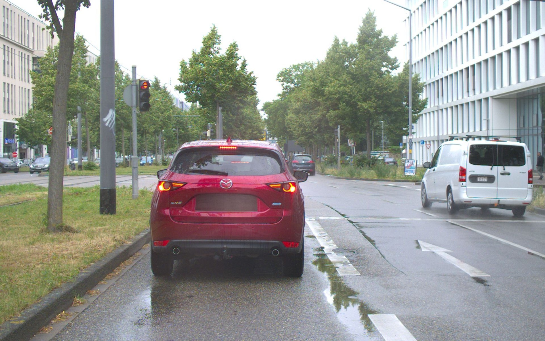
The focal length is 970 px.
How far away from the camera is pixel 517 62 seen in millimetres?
79907

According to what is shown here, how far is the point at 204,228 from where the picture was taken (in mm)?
10976

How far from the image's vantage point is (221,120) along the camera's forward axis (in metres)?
79.5

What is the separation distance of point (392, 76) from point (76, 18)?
54643 millimetres

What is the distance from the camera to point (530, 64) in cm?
7474

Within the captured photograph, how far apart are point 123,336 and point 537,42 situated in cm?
7088

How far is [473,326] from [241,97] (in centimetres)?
6219

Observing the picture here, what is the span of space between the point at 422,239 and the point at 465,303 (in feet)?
23.2

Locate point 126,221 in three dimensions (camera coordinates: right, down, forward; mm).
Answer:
(-2768, 1034, 18681)

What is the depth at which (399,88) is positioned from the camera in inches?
2670

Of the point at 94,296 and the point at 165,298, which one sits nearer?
the point at 94,296

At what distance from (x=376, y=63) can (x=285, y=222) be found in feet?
192

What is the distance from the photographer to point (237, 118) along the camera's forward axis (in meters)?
79.1

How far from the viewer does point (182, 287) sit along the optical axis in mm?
10982

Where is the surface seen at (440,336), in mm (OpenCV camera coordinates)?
(1439, 1420, 8217)

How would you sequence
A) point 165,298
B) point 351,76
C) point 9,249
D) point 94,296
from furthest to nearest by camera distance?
point 351,76 > point 9,249 > point 165,298 > point 94,296

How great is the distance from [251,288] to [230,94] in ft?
194

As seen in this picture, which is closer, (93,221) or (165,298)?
(165,298)

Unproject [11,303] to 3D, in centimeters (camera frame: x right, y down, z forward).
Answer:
(-227, 118, 851)

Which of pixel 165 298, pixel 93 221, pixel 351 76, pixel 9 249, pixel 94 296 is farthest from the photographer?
pixel 351 76

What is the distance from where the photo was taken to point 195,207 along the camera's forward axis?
11.0m

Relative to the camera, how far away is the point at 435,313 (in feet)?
31.1

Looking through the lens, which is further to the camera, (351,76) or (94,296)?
(351,76)
